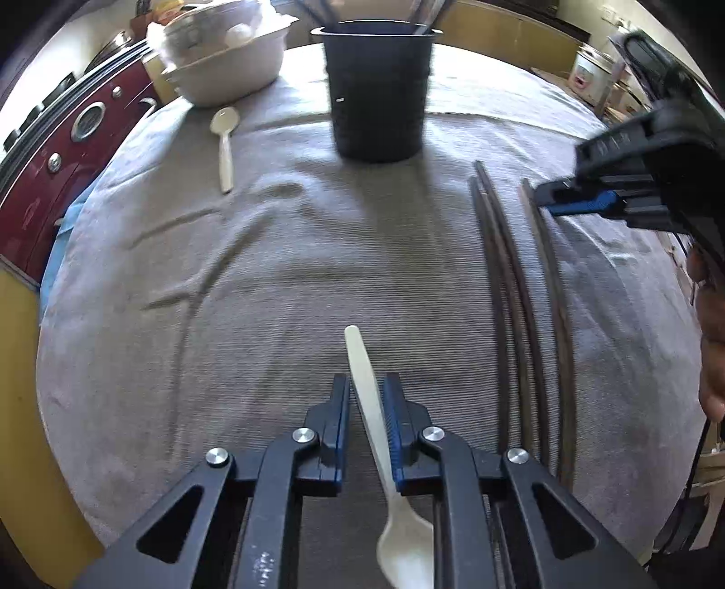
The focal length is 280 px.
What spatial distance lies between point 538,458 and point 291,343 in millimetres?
148

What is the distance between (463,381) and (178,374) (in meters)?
0.157

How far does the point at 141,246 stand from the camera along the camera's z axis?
17.1 cm

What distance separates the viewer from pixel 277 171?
0.189m

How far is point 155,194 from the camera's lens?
194 millimetres

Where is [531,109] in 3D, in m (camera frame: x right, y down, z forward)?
(0.221, -0.262, 0.240)

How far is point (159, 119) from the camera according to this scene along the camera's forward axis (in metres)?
0.272

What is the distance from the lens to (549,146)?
0.207m

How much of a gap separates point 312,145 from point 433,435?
0.224 meters

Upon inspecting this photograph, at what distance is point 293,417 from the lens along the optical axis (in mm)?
126

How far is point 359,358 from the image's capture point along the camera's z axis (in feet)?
0.400

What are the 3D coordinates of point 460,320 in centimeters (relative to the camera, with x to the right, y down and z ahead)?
(5.2, 0.5, 14.1)

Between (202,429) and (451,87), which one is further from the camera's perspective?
(451,87)

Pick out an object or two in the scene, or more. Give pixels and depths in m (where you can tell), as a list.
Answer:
- black cylindrical holder [379, 91]: 0.131 m
- cream plastic spoon [369, 408]
- grey cloth [272, 281]: 0.153 m

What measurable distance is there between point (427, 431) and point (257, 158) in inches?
9.08

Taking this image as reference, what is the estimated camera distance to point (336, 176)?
7.20 inches

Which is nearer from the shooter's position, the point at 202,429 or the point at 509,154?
the point at 202,429

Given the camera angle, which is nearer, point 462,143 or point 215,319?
point 215,319
